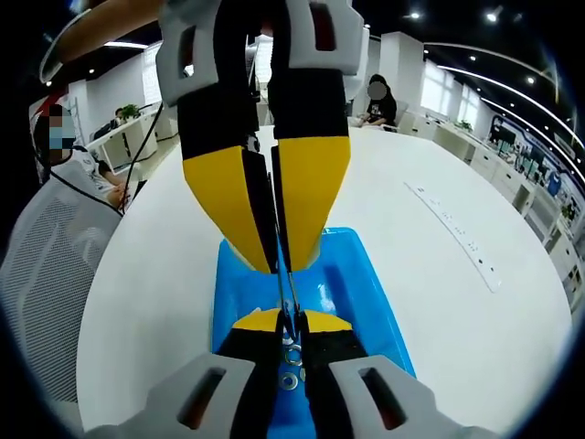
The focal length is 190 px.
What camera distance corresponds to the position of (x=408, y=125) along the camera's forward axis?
300.9 cm

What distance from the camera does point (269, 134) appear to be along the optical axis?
562mm

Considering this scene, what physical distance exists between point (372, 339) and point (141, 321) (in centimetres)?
22.3

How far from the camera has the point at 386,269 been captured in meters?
0.204

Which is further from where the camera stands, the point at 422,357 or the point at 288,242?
the point at 422,357

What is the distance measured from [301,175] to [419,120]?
12.064 ft

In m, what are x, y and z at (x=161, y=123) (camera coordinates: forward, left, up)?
(2.846, 2.696, 2.025)

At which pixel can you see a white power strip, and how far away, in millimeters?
(454,230), 255 millimeters

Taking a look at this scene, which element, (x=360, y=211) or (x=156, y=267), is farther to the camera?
(x=360, y=211)

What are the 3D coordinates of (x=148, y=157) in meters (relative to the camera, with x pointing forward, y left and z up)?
(2.511, 2.530, 1.145)

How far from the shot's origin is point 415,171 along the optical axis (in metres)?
0.420

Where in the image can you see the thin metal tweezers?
(294, 292)

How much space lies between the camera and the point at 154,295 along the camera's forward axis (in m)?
0.161

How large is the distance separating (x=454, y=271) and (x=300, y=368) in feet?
0.772

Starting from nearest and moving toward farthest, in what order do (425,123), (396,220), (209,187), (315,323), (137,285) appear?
1. (209,187)
2. (315,323)
3. (137,285)
4. (396,220)
5. (425,123)

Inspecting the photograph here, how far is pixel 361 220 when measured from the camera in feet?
0.873

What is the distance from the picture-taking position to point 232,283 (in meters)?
0.162

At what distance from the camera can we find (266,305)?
0.167 m

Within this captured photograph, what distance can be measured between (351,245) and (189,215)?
233mm
